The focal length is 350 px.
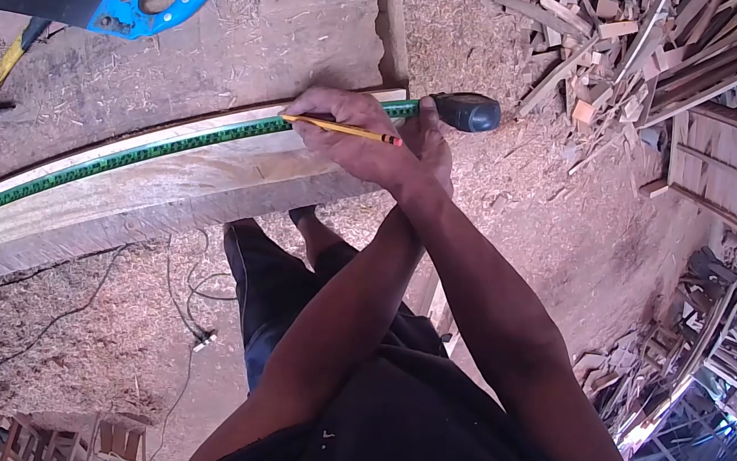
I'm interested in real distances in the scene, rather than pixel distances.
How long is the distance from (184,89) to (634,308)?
137.02 inches

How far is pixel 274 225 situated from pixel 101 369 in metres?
1.033

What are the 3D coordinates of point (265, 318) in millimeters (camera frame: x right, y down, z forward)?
(-189, 166, 615)

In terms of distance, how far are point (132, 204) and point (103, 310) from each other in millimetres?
994

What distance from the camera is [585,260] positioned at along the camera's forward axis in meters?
1.865

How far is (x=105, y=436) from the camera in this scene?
3.725 feet

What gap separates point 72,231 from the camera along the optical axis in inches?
16.06

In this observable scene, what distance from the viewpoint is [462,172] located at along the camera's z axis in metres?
1.336

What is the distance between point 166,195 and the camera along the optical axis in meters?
0.415

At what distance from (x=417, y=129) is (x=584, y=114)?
3.423ft

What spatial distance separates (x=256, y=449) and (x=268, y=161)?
1.139 ft

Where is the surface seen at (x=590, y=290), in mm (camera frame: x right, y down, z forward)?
(1531, 413, 1993)

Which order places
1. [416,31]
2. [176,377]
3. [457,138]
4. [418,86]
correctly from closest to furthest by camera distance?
[416,31]
[418,86]
[457,138]
[176,377]

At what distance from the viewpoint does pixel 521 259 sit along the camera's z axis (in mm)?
1705

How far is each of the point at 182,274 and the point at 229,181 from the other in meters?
1.007

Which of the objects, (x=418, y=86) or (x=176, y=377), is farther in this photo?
(x=176, y=377)

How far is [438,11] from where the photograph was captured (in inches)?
31.93

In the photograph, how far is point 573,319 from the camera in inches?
81.36

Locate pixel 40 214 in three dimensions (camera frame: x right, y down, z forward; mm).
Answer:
(-495, -19, 349)

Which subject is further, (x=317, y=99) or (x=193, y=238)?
(x=193, y=238)

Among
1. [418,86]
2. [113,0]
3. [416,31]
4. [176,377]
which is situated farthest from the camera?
[176,377]

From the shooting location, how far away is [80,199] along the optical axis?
36.8 cm

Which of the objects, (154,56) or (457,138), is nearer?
(154,56)
